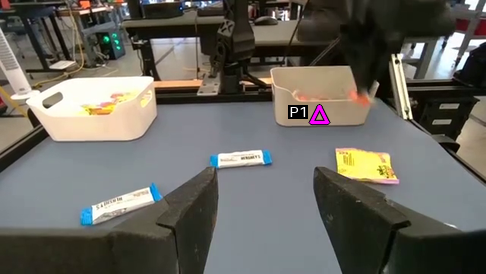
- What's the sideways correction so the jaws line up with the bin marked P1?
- 5.1 inches right
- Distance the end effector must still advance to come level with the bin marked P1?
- 14.0 inches
